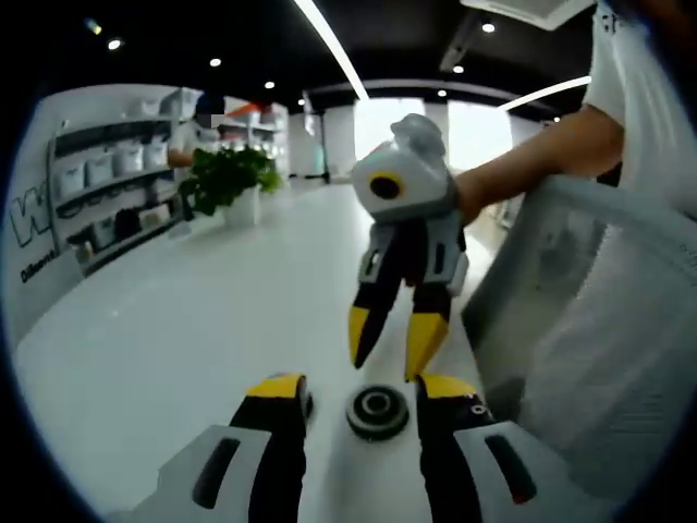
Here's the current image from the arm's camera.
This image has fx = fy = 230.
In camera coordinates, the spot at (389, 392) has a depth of 147mm.
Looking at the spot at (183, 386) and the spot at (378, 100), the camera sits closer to the spot at (183, 386).
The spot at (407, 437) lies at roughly 127mm from the camera.
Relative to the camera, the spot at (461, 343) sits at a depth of 208mm.
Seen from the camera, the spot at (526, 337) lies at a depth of 168mm.
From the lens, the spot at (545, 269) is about 169mm away.
